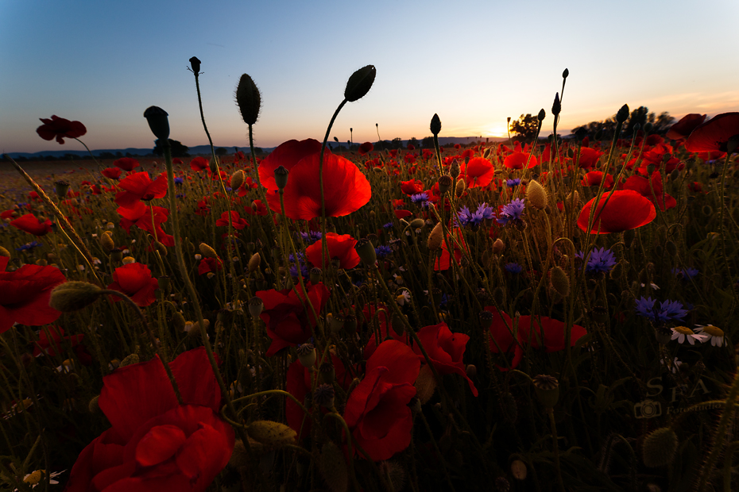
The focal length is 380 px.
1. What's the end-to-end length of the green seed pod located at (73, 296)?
19 mm
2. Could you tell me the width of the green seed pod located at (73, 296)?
10 mm
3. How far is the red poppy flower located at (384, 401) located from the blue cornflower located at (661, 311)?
242 mm
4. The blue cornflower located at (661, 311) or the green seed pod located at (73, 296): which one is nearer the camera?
the green seed pod
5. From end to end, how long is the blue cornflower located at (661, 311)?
37 mm
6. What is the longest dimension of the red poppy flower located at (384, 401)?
57 mm
